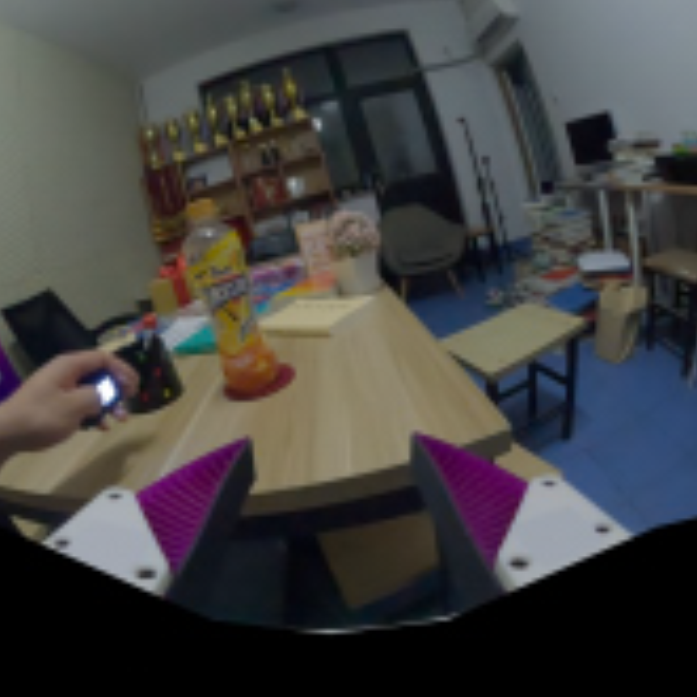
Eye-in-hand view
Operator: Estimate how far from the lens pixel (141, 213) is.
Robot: 3.05 m.
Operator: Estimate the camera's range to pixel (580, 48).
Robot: 1.45 m.
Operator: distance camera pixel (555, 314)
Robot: Maybe 1.05 m.
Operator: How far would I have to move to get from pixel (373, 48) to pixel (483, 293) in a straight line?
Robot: Best guess: 2.83 m.
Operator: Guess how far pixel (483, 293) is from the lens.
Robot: Estimated at 2.85 m.
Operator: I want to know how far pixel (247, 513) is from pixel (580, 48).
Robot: Somewhere around 2.95 m.
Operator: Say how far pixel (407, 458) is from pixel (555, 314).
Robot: Looks like 1.02 m.
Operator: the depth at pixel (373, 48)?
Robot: It's roughly 2.96 m from the lens.
